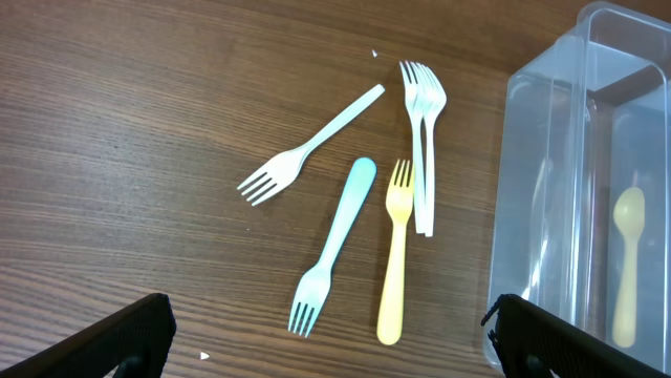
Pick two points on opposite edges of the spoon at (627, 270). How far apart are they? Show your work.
True size ≈ 16.3 cm
Endpoints: (627, 347), (629, 188)
Size in the image = √((629 − 627)² + (347 − 188)²) = 159 px
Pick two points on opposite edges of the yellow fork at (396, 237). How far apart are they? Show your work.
True size ≈ 16.2 cm
Endpoints: (389, 345), (402, 160)
Size in the image = √((402 − 389)² + (345 − 160)²) = 185 px
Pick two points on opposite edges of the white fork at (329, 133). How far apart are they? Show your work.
True size ≈ 14.5 cm
Endpoints: (251, 193), (376, 99)
Size in the image = √((376 − 251)² + (193 − 99)²) = 156 px
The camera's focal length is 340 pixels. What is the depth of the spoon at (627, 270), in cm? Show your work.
Distance from the camera = focal length × true size ÷ size in the image = 340 × 16.3 ÷ 159 = 34.9 cm
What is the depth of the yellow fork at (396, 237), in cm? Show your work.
Distance from the camera = focal length × true size ÷ size in the image = 340 × 16.2 ÷ 185 = 29.8 cm
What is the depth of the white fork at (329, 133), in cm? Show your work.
Distance from the camera = focal length × true size ÷ size in the image = 340 × 14.5 ÷ 156 = 31.6 cm
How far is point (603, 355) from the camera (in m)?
0.06
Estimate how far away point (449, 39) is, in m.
0.35
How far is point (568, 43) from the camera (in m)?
0.27
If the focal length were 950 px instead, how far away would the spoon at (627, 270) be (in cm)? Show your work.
Distance from the camera = focal length × true size ÷ size in the image = 950 × 16.3 ÷ 159 = 97.4 cm
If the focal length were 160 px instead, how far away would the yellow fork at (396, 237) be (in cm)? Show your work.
Distance from the camera = focal length × true size ÷ size in the image = 160 × 16.2 ÷ 185 = 14.0 cm
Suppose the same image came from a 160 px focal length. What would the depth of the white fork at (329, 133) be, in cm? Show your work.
Distance from the camera = focal length × true size ÷ size in the image = 160 × 14.5 ÷ 156 = 14.9 cm
